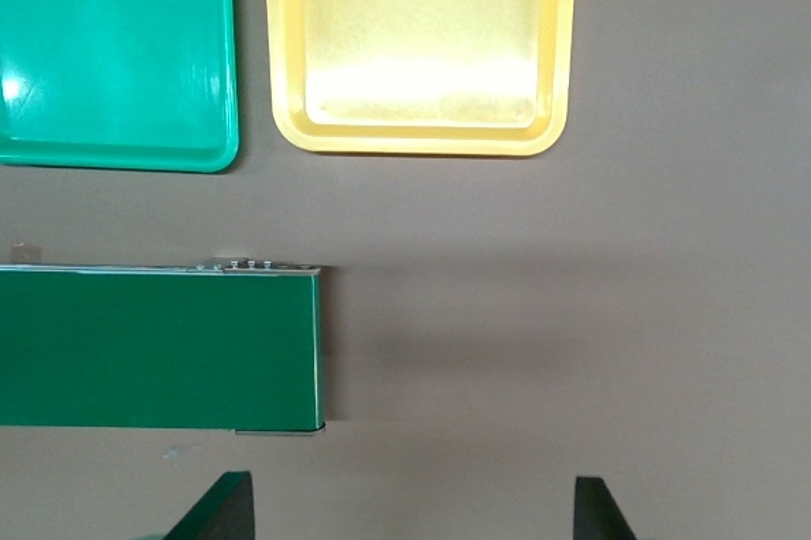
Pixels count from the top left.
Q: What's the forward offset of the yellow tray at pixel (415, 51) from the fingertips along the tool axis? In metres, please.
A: Around 0.370 metres forward.
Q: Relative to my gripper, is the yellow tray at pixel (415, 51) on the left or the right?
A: Left, I think.
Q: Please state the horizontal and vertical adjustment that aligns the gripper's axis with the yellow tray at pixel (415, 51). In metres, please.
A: Go 0.022 metres left and 0.239 metres up.
